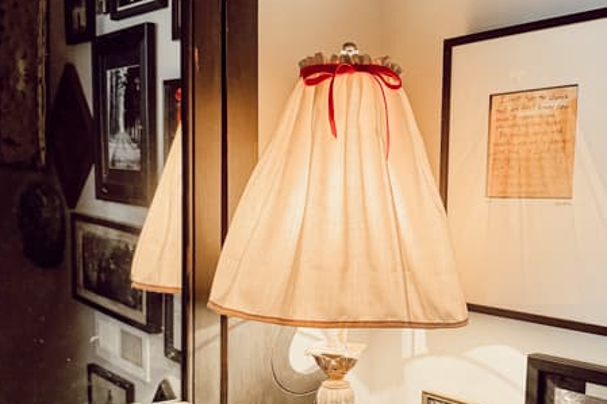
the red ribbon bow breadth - 0.098 metres.
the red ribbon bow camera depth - 1.091 metres.
